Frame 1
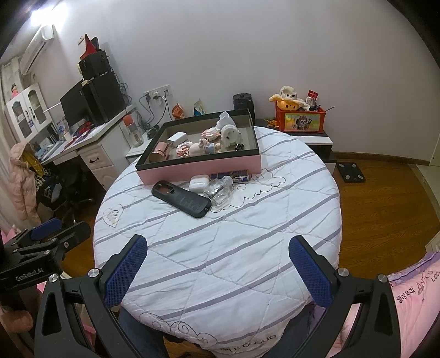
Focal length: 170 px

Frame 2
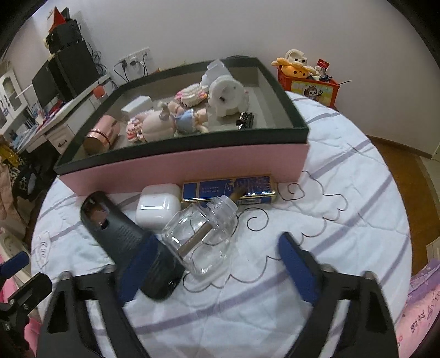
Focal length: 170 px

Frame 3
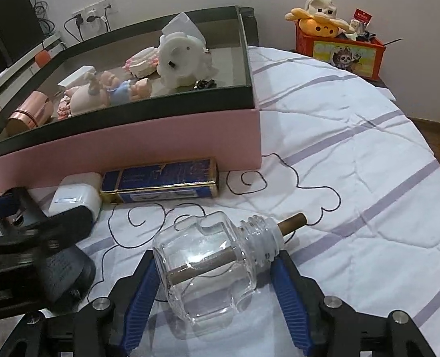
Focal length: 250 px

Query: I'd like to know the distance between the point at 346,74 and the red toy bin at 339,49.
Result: 67.9 cm
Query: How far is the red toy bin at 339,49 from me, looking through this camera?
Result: 72.5 cm
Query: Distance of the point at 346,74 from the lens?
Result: 22.6 cm
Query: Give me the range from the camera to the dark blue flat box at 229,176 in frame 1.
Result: 34.4 cm
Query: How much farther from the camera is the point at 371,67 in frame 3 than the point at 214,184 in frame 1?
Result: 40.5 cm
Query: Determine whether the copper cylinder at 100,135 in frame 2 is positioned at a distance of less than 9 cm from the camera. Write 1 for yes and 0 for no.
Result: 0
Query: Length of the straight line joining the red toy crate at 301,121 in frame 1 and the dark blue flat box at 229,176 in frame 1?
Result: 89.6 cm
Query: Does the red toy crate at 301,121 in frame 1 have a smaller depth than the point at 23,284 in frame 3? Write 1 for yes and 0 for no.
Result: 0
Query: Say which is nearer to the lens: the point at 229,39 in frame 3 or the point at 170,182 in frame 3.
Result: The point at 170,182 in frame 3
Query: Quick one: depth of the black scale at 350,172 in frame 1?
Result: 116.4 cm
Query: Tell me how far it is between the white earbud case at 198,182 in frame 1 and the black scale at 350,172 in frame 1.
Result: 148.7 cm
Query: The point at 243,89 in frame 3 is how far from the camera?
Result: 12.0 cm
